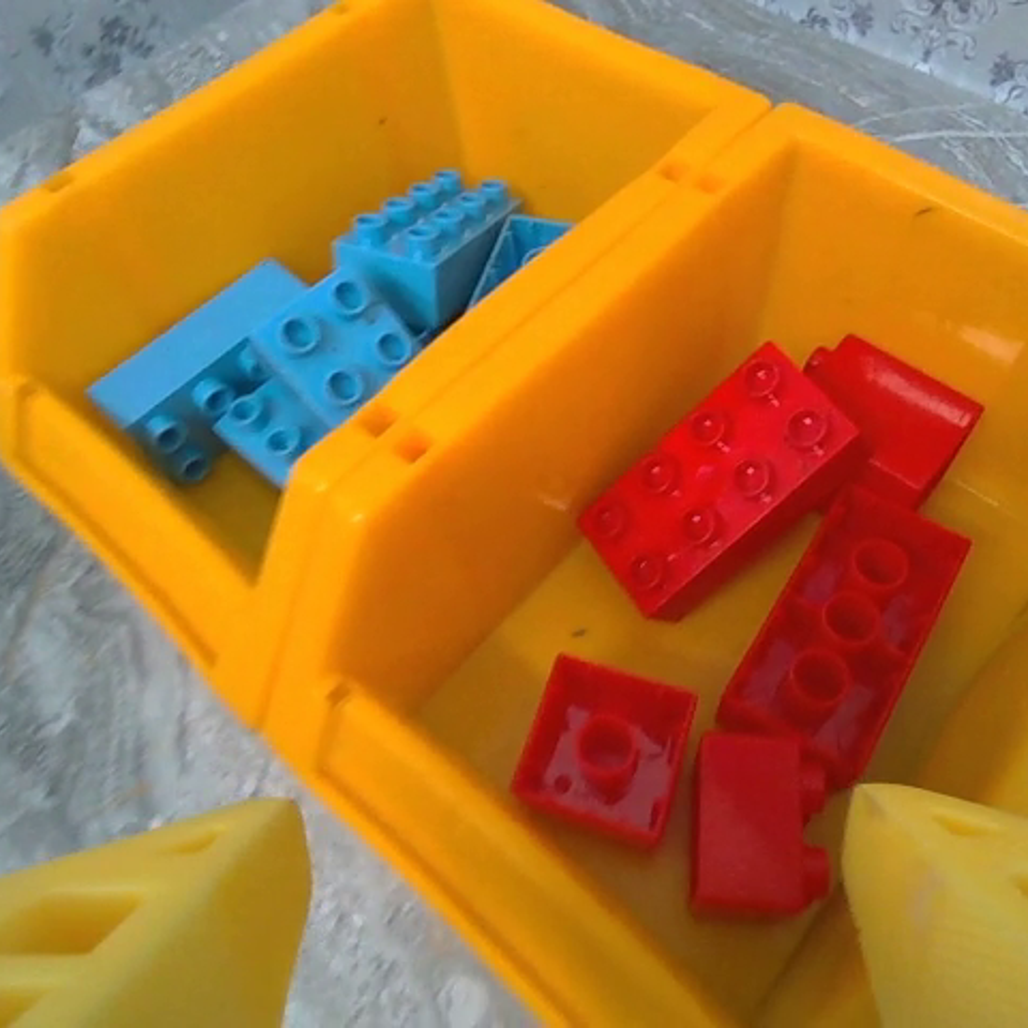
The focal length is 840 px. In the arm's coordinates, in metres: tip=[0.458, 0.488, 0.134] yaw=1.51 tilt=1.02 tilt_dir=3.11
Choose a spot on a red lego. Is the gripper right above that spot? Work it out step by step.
Red lego: at (765, 450)
Spot straight below the gripper: (594, 907)
Gap right in the picture ≈ 0.041 m
Gap up in the picture ≈ 0.093 m
Picture right, in the arm's axes = (cos(yaw), sin(yaw)) = (cos(1.51), sin(1.51)) = (0.061, 0.998)
Picture up, in the arm's axes = (-sin(yaw), cos(yaw)) = (-0.998, 0.061)
Move = gap right × picture right + gap up × picture up = 0.041 × (0.061, 0.998) + 0.093 × (-0.998, 0.061) = (-0.090, 0.047) m
Goal = tip + move = (0.458, 0.488) + (-0.090, 0.047) = (0.368, 0.535) m
Length of the move = √((-0.090)² + 0.047²) = 0.102 m
Lined up (within 0.02 m)? 0.102 ≥ 0.02, so no
